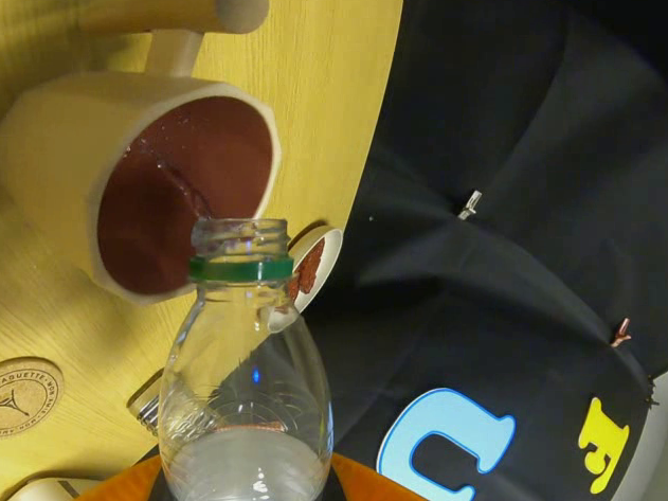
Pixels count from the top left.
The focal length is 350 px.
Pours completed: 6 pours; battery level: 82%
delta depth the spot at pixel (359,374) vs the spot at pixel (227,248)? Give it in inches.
Depth difference is 23.1 inches.
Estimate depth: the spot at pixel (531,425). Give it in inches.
It's about 26.3 inches away.
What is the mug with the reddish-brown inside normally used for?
Holding drinks
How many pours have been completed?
6 pours have been completed.
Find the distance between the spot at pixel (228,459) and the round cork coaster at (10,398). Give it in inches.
approx 8.3 inches
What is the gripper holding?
A clear plastic bottle
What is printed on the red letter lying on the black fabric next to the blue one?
The letter next to the blue one on the black fabric is yellow, not red, and nothing can be seen printed on it.
